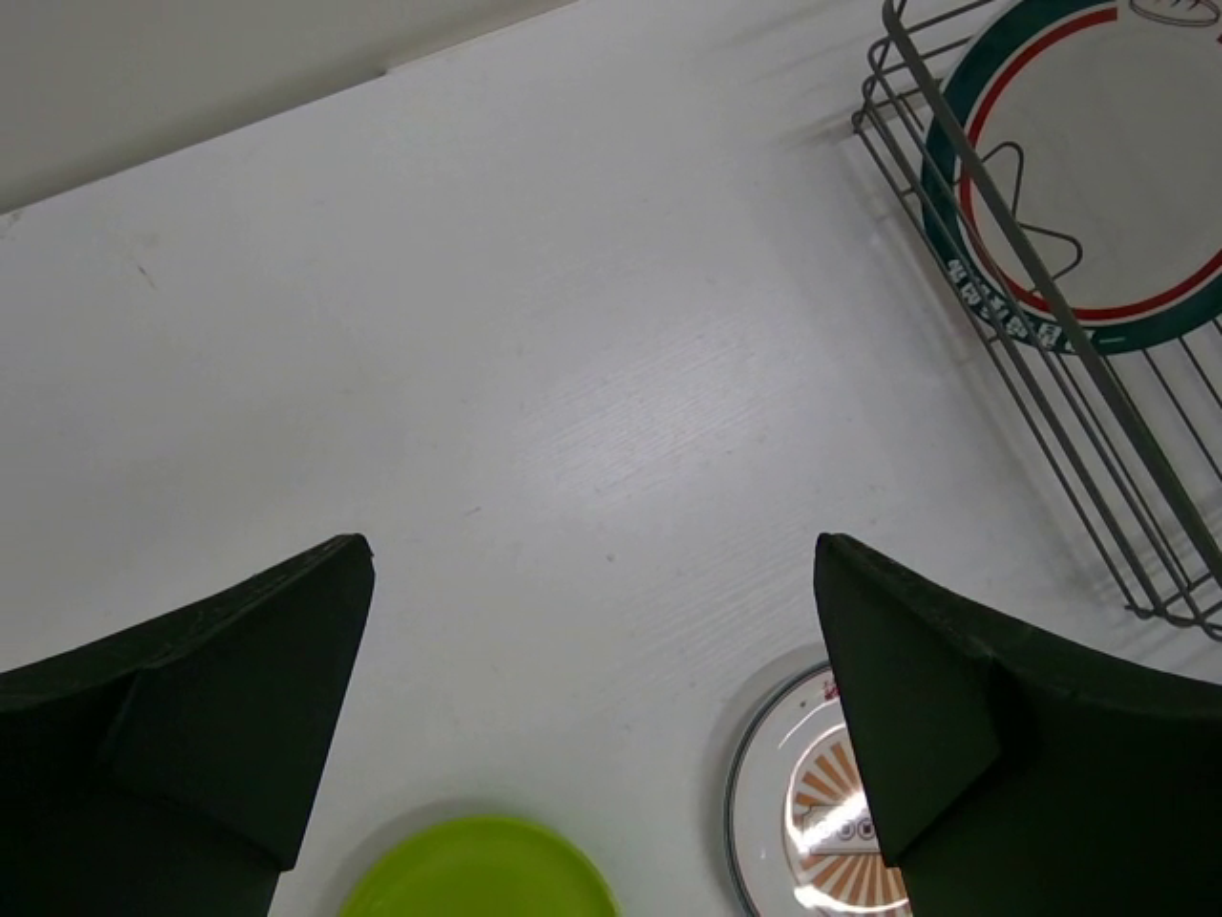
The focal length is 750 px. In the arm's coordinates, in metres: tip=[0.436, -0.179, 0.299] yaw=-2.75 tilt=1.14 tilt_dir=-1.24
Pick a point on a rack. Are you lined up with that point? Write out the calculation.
Rack: pixel (1127, 428)
Where the gripper would land if it went straight down: (542, 618)
Offset right in the picture: about 0.293 m
Offset up in the picture: about 0.090 m
Picture right, in the arm's axes = (cos(yaw), sin(yaw)) = (cos(-2.75), sin(-2.75)) = (-0.924, -0.382)
Picture up, in the arm's axes = (-sin(yaw), cos(yaw)) = (0.382, -0.924)
Move = offset right * picture right + offset up * picture up = 0.293 * (-0.924, -0.382) + 0.090 * (0.382, -0.924) = (-0.236, -0.195) m
Target = tip + move = (0.436, -0.179) + (-0.236, -0.195) = (0.200, -0.374) m
Distance to move = sqrt((-0.236)^2 + (-0.195)^2) = 0.306 m
Lined up (within 0.02 m)? 0.306 >= 0.02, so no
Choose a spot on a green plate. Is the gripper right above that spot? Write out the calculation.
Green plate: pixel (485, 864)
Where the gripper would land if it went straight down: (542, 618)
Offset right in the picture: about -0.027 m
Offset up in the picture: about -0.125 m
Picture right, in the arm's axes = (cos(yaw), sin(yaw)) = (cos(-2.75), sin(-2.75)) = (-0.924, -0.382)
Picture up, in the arm's axes = (-sin(yaw), cos(yaw)) = (0.382, -0.924)
Move = offset right * picture right + offset up * picture up = -0.027 * (-0.924, -0.382) + (-0.125) * (0.382, -0.924) = (-0.023, 0.126) m
Target = tip + move = (0.436, -0.179) + (-0.023, 0.126) = (0.413, -0.053) m
Distance to move = sqrt((-0.023)^2 + 0.126^2) = 0.128 m
Lined up (within 0.02 m)? 0.128 >= 0.02, so no
